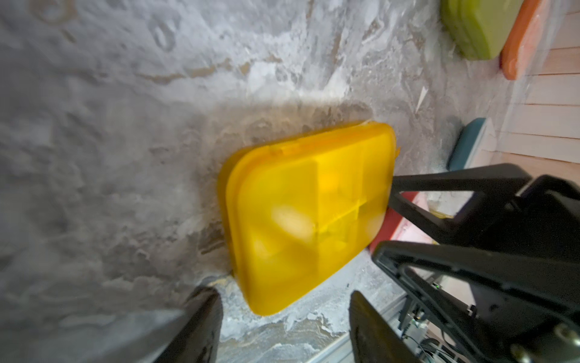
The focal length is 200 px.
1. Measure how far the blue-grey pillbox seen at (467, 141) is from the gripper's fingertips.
The blue-grey pillbox seen at (467, 141) is 265mm away.
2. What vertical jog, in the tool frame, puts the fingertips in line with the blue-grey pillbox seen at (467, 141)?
Go 26mm up.
